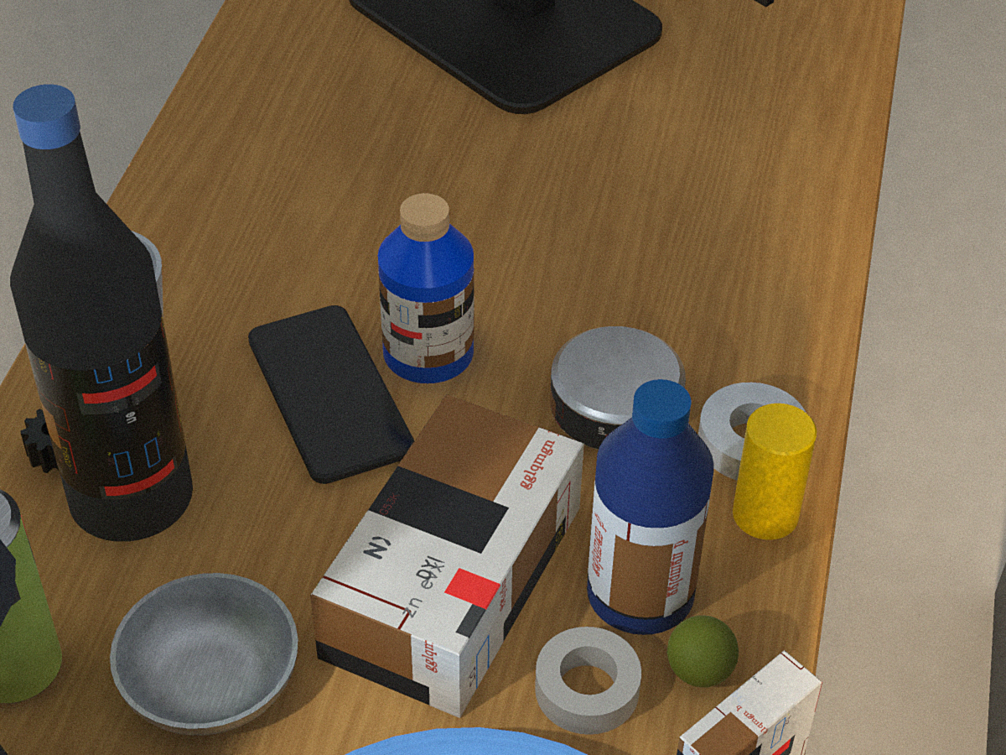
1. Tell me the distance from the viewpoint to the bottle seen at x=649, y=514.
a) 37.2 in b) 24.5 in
a) 37.2 in
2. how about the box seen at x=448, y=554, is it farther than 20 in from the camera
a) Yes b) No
a) Yes
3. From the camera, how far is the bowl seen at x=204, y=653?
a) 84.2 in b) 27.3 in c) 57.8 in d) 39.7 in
d) 39.7 in
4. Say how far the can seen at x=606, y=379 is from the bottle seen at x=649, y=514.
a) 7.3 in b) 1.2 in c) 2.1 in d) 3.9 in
a) 7.3 in
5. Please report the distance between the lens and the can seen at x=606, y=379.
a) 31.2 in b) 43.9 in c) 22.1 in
b) 43.9 in
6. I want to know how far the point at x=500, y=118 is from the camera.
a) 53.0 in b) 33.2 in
a) 53.0 in
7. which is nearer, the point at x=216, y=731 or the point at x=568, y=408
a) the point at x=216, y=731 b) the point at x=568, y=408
a) the point at x=216, y=731
